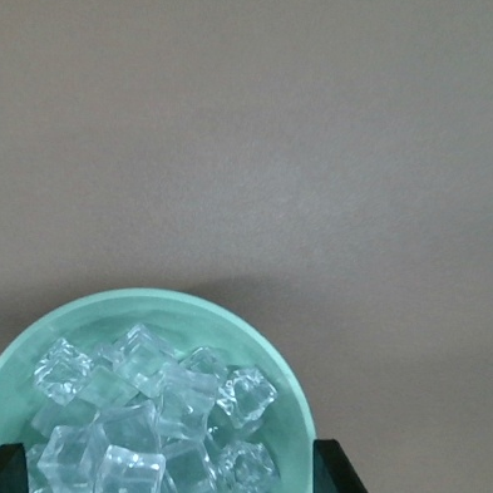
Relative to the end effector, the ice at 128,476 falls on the left.
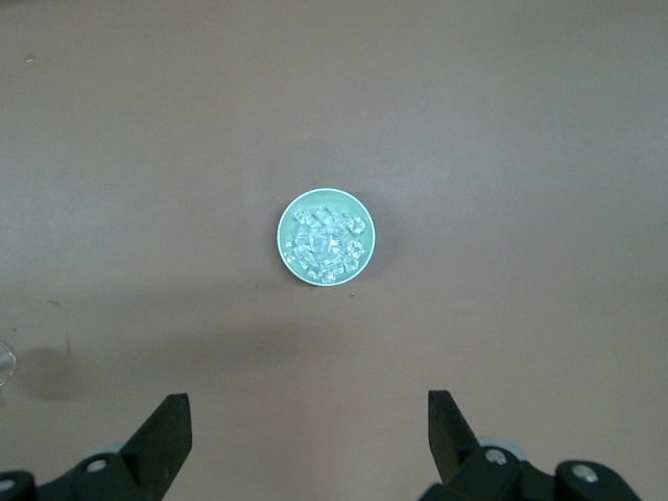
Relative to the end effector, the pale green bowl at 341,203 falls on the right.
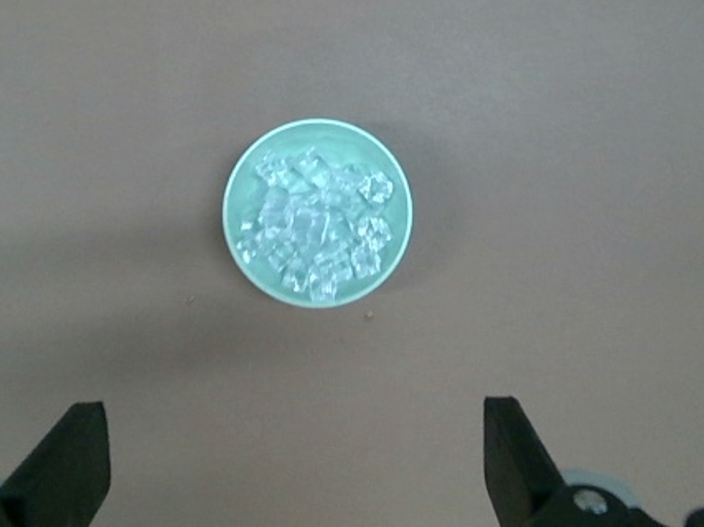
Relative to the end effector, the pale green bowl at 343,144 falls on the right.
